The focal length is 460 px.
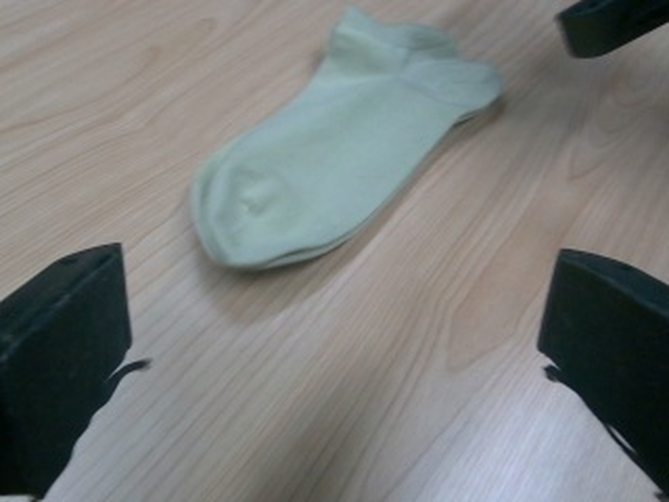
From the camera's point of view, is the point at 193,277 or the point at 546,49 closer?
the point at 193,277

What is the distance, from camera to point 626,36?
183mm

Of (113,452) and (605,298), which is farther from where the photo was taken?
(113,452)

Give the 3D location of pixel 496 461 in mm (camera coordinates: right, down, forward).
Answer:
(53, 70, 156)

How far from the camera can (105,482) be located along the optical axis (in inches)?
5.28

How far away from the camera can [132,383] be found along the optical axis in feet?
0.496

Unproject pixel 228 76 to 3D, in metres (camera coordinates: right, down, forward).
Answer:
(-0.059, -0.097, 0.248)

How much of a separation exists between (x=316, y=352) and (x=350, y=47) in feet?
0.541

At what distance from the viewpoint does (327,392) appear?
0.525 feet

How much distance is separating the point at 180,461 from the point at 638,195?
238mm

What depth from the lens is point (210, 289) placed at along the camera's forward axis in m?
0.175

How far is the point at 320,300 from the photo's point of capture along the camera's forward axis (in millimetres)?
180

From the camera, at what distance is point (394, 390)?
164 millimetres

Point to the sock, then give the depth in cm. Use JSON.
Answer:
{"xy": [341, 143], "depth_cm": 22.0}

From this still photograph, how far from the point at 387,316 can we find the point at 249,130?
11.2 cm

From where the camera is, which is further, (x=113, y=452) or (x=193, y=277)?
(x=193, y=277)

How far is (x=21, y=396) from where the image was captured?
0.189ft

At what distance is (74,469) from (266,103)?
187 mm
